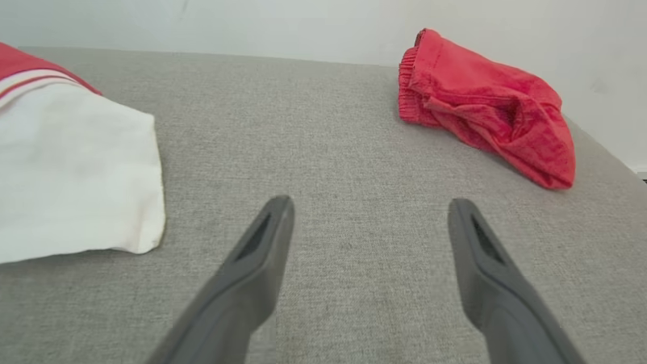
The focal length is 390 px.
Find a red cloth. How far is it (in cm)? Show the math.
Position in the image: (470, 95)
Opposite edges: (400, 65), (572, 147)
Size in the image = √((572 − 400)² + (147 − 65)²) = 191 px
Actual size ≈ 15.0 cm
Depth = focal length × actual size / size in the image = 390 × 15.0 / 191 = 30.6 cm
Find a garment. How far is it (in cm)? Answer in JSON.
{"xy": [11, 162], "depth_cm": 17.9}
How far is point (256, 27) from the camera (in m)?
0.586
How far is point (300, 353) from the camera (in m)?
0.168
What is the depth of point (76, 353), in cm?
15.2
